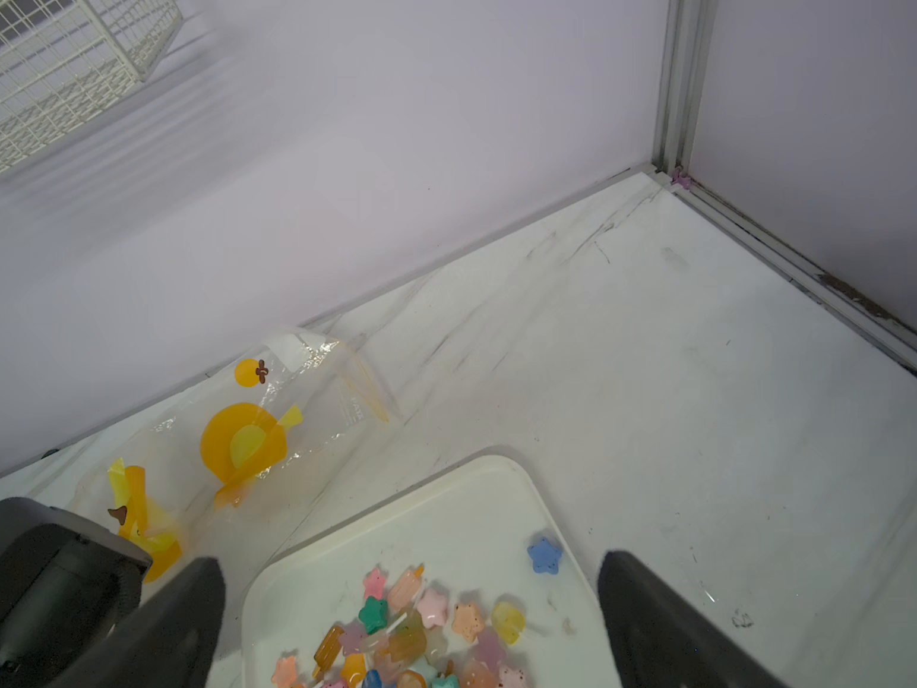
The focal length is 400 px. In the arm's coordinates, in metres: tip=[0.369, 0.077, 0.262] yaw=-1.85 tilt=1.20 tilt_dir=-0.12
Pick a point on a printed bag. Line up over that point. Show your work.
Printed bag: at (244, 443)
Where the gripper would land: (535, 666)
Gap right in the image ~ -0.252 m
Gap up in the image ~ 0.170 m
Image right, in the arm's axes = (cos(yaw), sin(yaw)) = (cos(-1.85), sin(-1.85)) = (-0.276, -0.961)
Image up, in the arm's axes = (-sin(yaw), cos(yaw)) = (0.961, -0.276)
Move = gap right * image right + gap up * image up = -0.252 * (-0.276, -0.961) + 0.170 * (0.961, -0.276) = (0.233, 0.195) m
New position = tip + move = (0.369, 0.077) + (0.233, 0.195) = (0.602, 0.272) m
Distance to move = sqrt(0.233**2 + 0.195**2) = 0.304 m
Lined up to begin with (within 0.02 m)? 0.304 >= 0.02, so no
